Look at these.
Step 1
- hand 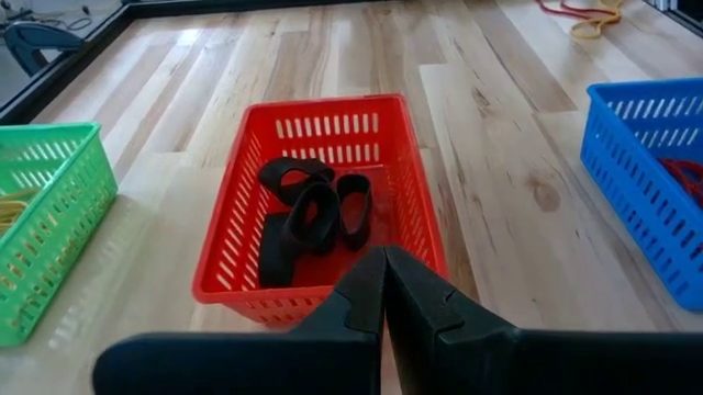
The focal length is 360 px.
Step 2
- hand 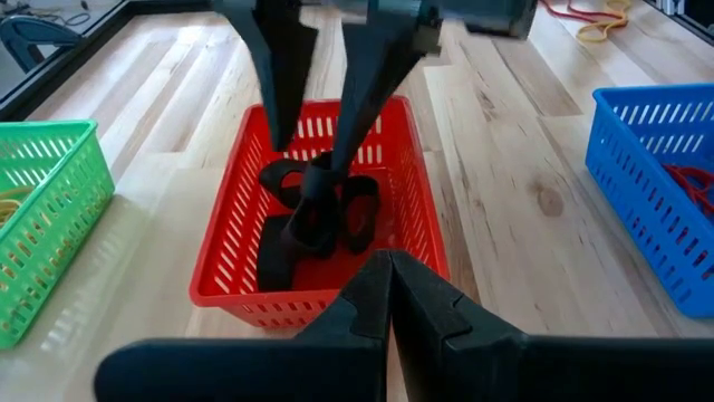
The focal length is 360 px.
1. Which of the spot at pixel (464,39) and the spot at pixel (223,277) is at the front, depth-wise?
The spot at pixel (223,277)
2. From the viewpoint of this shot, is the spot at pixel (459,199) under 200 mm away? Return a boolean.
False
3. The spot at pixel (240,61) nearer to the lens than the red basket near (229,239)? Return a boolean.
False
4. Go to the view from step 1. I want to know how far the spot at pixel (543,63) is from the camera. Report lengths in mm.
377 mm
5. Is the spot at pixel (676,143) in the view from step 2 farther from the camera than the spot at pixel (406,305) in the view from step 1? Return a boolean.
True
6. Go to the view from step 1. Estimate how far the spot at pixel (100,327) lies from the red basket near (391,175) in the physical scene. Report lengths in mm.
209 mm
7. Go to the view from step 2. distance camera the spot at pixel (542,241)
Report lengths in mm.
231 mm
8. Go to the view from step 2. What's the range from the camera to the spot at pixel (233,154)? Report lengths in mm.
217 mm
